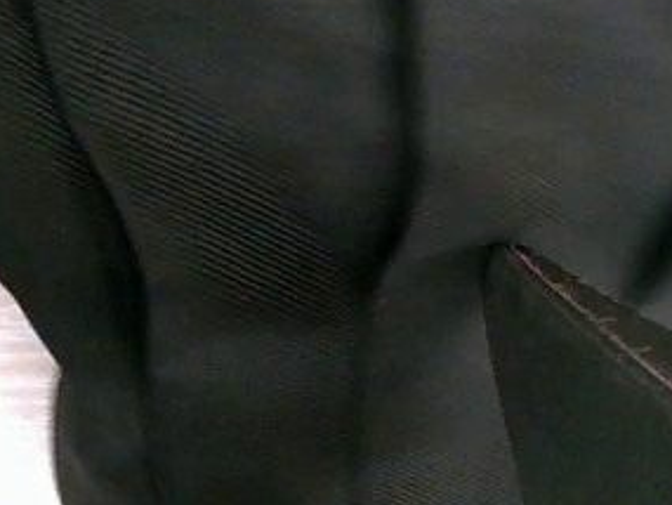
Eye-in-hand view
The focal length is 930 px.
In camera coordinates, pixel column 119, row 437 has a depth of 15.0 cm.
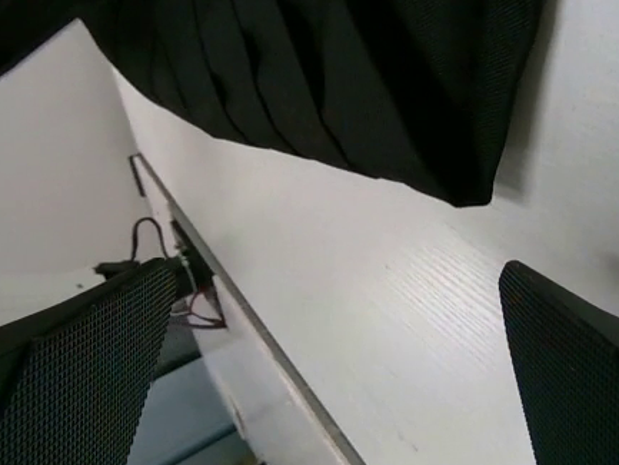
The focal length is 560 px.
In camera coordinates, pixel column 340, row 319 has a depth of 37.2 cm.
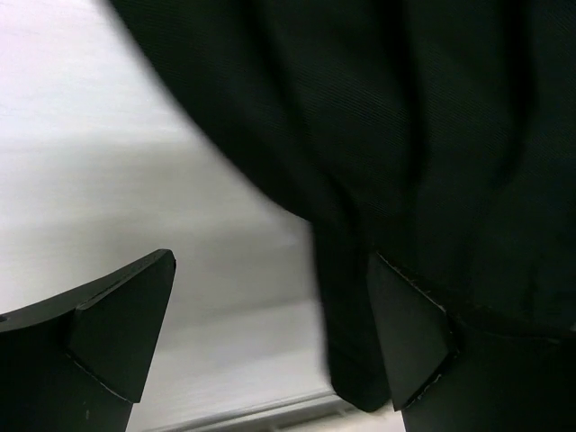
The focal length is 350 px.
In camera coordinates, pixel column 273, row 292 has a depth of 20.1 cm.
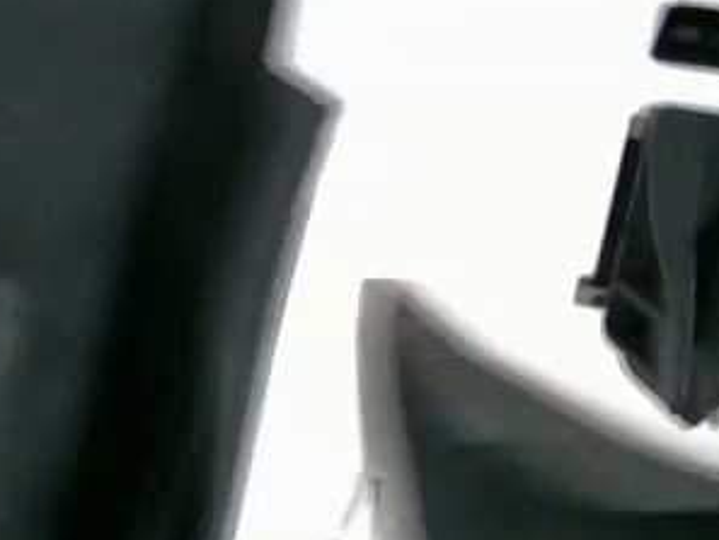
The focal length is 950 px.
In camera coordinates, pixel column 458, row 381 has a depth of 10.2 cm.
